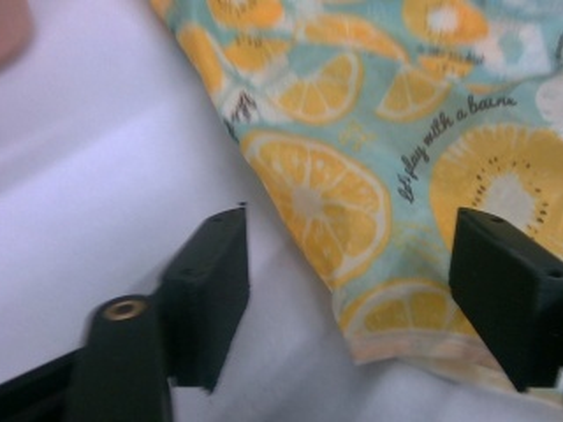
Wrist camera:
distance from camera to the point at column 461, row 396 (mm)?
~98mm.
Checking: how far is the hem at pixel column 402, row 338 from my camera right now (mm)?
~93mm.
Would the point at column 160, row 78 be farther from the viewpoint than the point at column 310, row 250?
Yes.
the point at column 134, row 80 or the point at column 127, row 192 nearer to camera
The point at column 127, row 192.
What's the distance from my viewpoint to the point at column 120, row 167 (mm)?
~135mm.
